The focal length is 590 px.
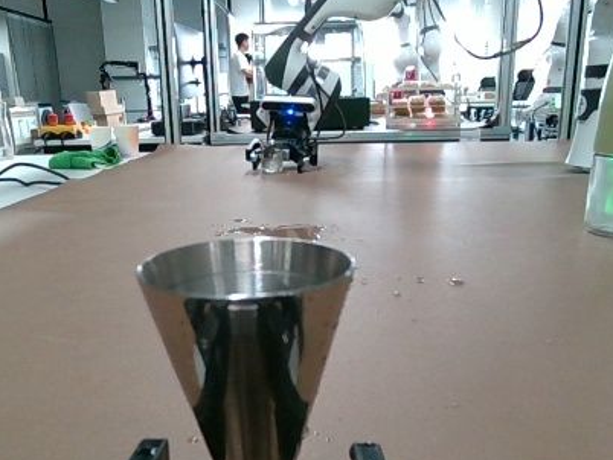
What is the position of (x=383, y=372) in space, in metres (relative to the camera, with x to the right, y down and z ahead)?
(0.043, 0.081, 0.330)

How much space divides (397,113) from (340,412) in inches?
97.48

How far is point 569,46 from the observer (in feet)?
5.634

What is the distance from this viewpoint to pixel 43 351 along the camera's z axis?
364mm

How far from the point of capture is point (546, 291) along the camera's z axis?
0.461 metres

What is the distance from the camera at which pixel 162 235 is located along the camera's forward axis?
2.214 feet

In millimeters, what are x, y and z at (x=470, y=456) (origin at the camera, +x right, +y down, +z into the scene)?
(71, 98, 250)

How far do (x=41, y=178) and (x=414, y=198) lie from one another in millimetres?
832

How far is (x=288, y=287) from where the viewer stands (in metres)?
0.138

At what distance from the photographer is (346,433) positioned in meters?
0.270

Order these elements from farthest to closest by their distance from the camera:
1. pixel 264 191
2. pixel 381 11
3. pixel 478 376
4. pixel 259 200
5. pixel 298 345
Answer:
pixel 381 11, pixel 264 191, pixel 259 200, pixel 478 376, pixel 298 345

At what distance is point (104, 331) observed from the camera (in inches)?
15.51

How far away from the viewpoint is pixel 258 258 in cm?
14.4

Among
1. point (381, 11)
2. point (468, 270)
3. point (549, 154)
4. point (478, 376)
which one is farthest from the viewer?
point (549, 154)

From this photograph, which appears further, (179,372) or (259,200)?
(259,200)

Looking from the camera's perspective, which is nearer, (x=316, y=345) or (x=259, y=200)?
(x=316, y=345)

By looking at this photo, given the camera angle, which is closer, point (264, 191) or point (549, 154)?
point (264, 191)

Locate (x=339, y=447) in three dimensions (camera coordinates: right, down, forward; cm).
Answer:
(1.5, 9.7, 25.9)

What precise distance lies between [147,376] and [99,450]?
0.071 metres

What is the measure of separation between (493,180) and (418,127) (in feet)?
5.065

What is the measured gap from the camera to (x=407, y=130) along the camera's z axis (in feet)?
7.947

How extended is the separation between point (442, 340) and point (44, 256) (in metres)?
0.409

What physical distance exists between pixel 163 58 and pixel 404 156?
80.3cm
